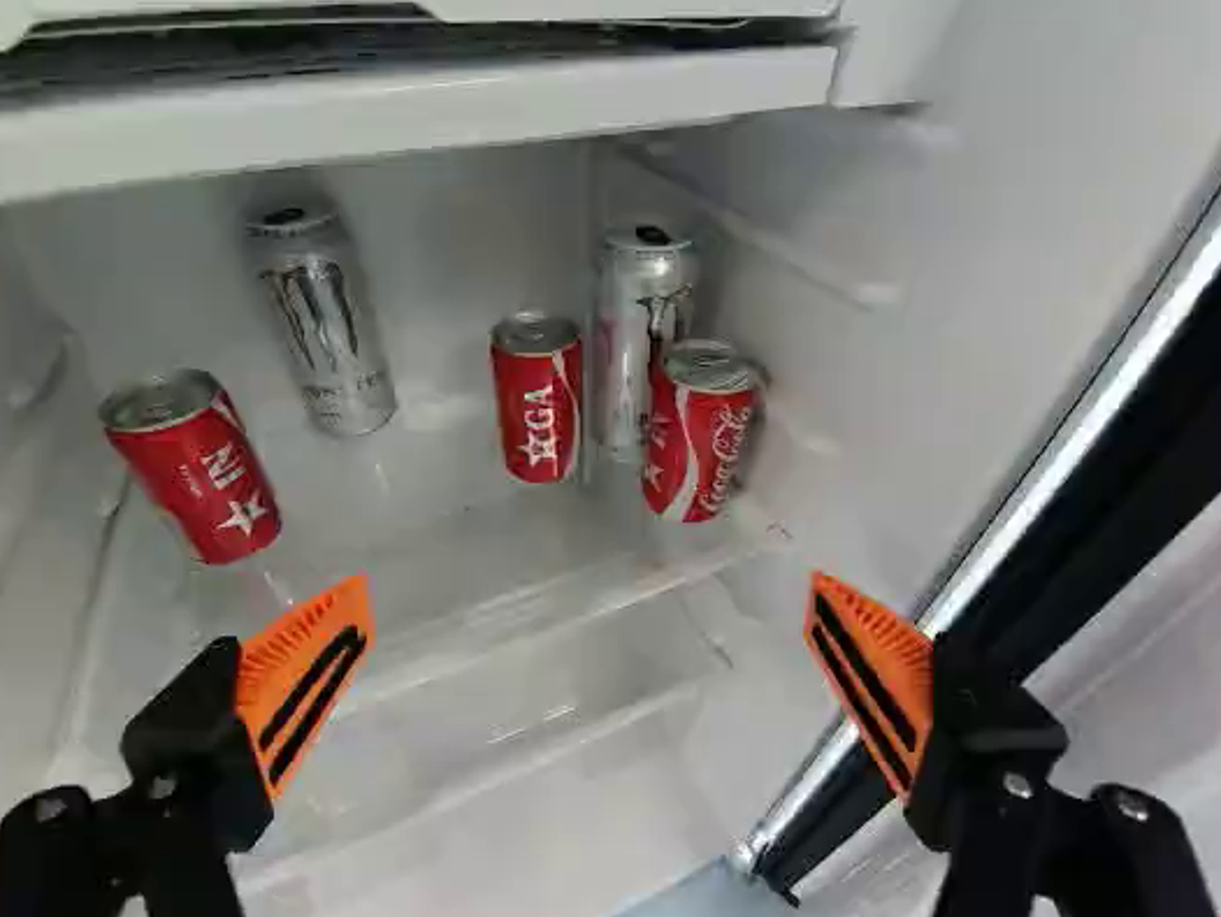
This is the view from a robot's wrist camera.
What's the span of the red can at 198,477 along its longest direction? Give it in mm. No need to be exact. -> 108
How far is the red can at 198,477 from where the picture was taken? Give it in mm. No need to be exact. -> 285
How much distance separates the camera from the tall silver can at 326,328? Give it in mm. No need to be exact. -> 355
